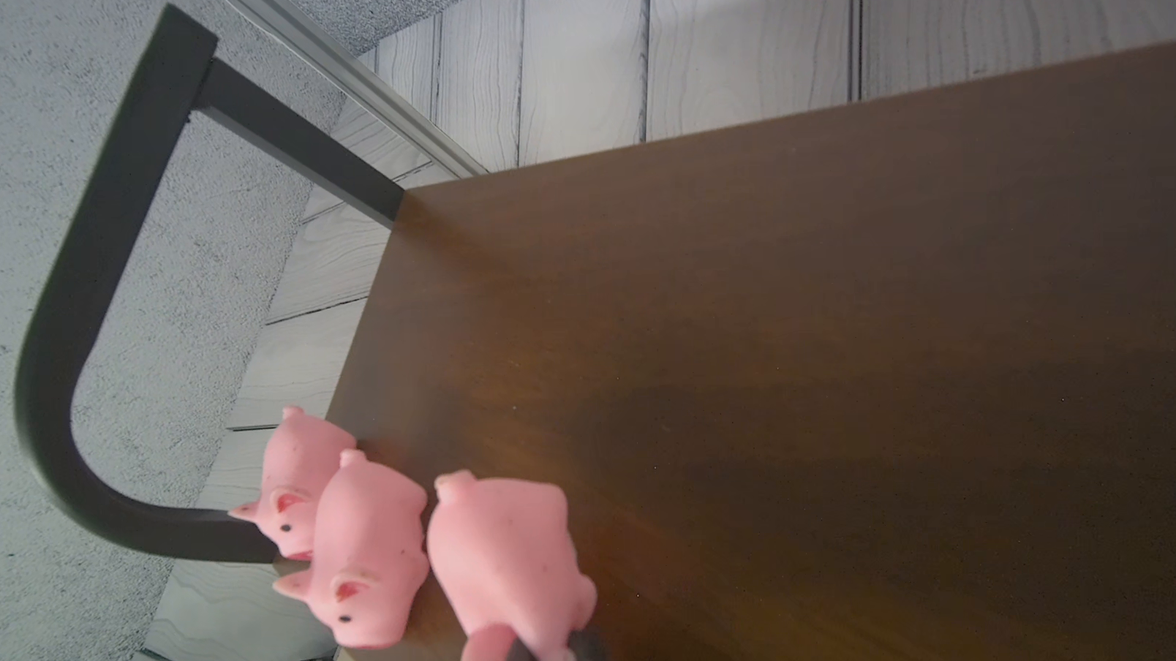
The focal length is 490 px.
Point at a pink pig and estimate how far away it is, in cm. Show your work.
Position in the image: (524, 542)
Edges: (454, 611), (581, 574)
Span in pixels = sqrt((581 - 454)^2 + (611 - 574)^2) = 132 px
True span ≈ 2.5 cm
Distance from the camera = focal length * true span / span in pixels = 490 * 2.5 / 132 = 9.3 cm
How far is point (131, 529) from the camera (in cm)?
16.7
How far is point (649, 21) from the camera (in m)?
0.392
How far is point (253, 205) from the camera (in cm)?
55.4
